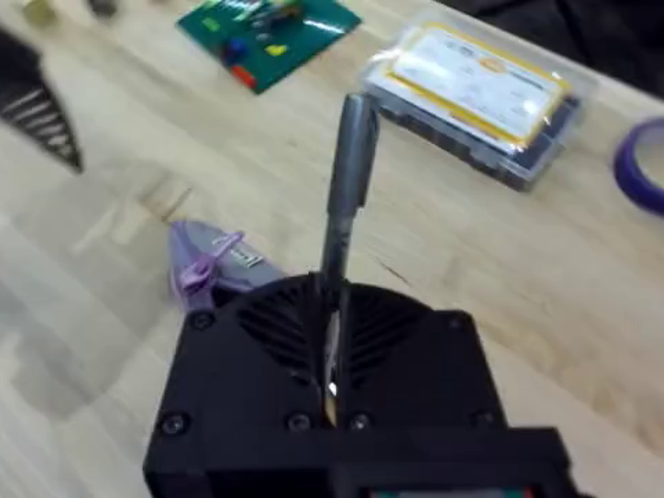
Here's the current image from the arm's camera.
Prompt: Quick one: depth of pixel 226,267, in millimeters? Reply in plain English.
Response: Pixel 226,267 is at a depth of 368 millimeters.

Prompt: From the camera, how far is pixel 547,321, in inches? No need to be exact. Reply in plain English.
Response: Seen from the camera, pixel 547,321 lies at a depth of 17 inches.

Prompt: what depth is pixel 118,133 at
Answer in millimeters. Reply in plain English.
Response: From the viewpoint of this photo, pixel 118,133 is 538 millimeters away.

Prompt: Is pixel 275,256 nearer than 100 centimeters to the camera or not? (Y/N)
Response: Y

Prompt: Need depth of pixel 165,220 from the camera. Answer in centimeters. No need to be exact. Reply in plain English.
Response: The camera sees pixel 165,220 at a depth of 49 centimeters.

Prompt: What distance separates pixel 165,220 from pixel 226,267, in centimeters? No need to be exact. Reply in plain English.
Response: The straight-line distance between pixel 165,220 and pixel 226,267 is 15 centimeters.

